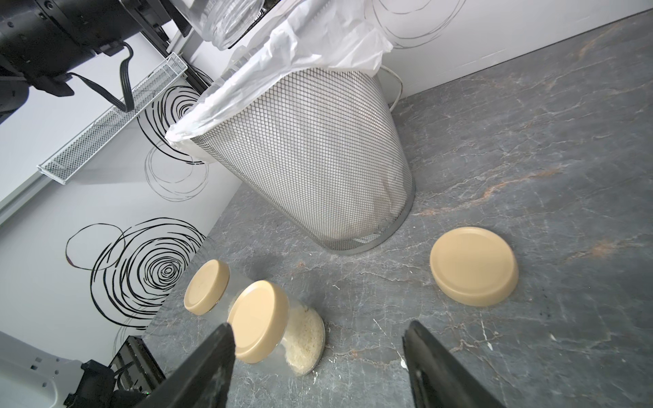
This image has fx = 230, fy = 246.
Is the direct distance between the round tan lid at (x=205, y=291) and the gripper's fingertips at most 20 inches?
A: No B: Yes
Answer: B
Which way, right or left, must a person slide the jar at (x=277, y=327) in this image to put it in line with the gripper?
A: left B: right
Answer: B
After a forward step of 1.7 inches, would the gripper's fingertips sit beyond the jar at (x=277, y=327)?
A: No B: Yes
Answer: A
